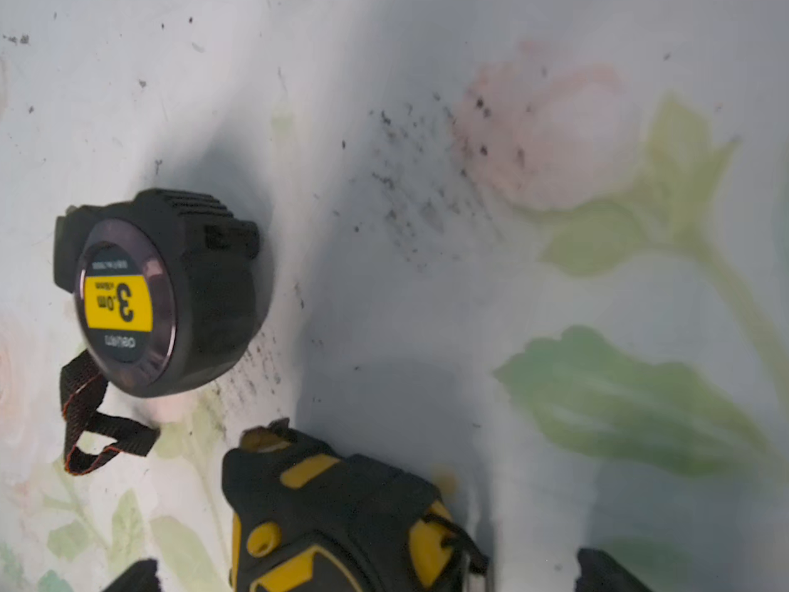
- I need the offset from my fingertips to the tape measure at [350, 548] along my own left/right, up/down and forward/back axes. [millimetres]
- Head 3 mm left, 5 mm up and 2 mm forward.
